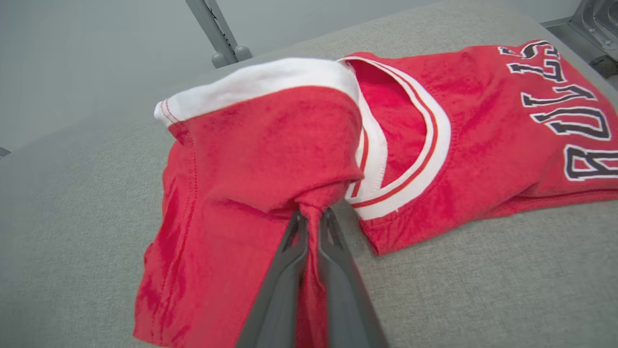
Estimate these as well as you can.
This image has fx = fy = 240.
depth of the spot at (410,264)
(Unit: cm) Around 16.2 centimeters.
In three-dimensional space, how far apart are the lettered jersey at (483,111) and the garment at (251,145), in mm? They're about 175 millimeters apart.
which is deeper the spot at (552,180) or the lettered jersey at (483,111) The farther one is the lettered jersey at (483,111).
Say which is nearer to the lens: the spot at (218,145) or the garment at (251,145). I'd say the garment at (251,145).
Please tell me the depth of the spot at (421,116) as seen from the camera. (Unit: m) 0.186 meters, roughly.
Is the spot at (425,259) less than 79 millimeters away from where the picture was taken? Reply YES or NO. NO
